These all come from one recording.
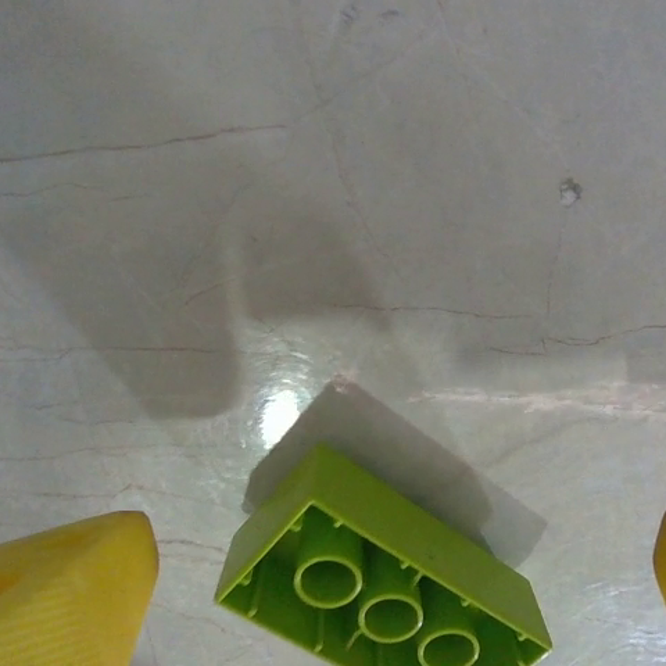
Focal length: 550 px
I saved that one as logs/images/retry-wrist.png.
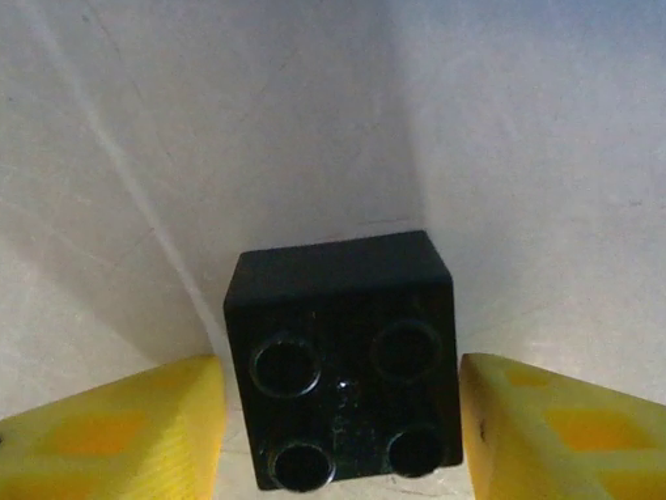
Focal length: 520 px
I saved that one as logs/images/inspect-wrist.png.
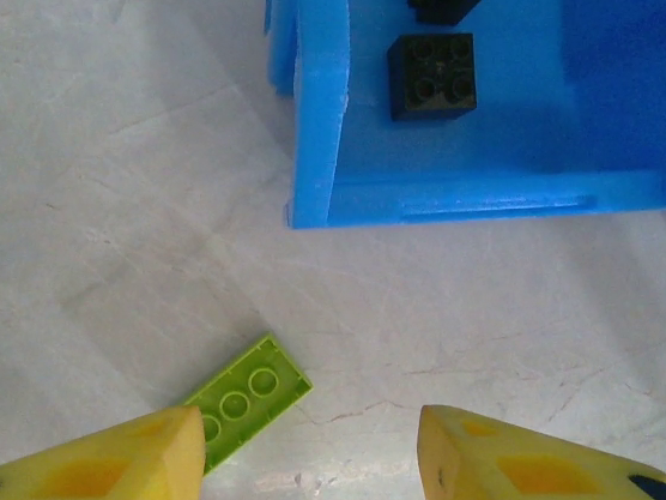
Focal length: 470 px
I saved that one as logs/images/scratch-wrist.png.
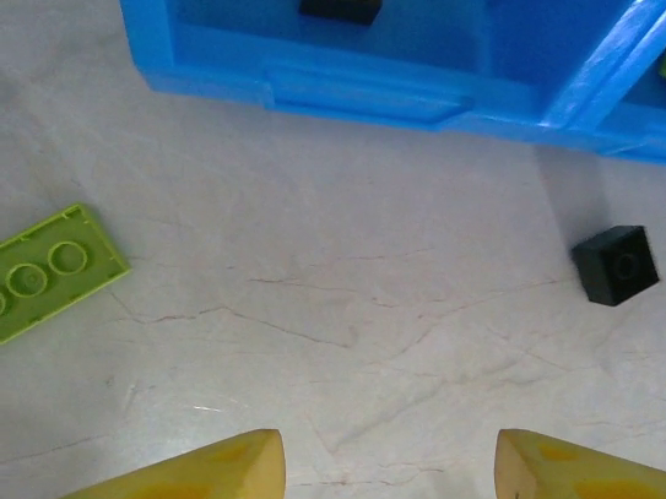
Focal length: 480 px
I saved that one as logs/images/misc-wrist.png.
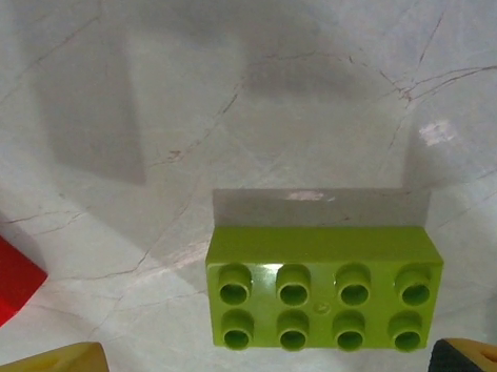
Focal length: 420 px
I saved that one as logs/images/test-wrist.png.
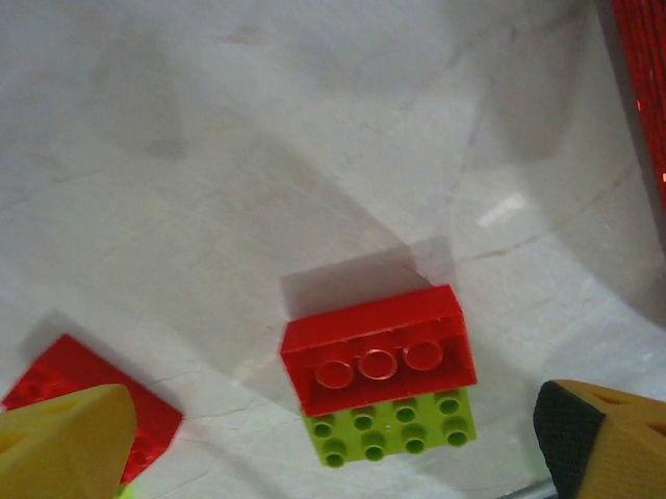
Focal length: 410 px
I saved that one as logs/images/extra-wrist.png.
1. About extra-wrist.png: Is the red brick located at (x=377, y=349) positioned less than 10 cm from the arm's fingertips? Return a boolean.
true
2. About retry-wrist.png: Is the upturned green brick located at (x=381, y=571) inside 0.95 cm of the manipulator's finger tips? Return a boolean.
false
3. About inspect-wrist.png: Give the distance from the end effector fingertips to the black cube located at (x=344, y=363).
It measures 2.2 cm.
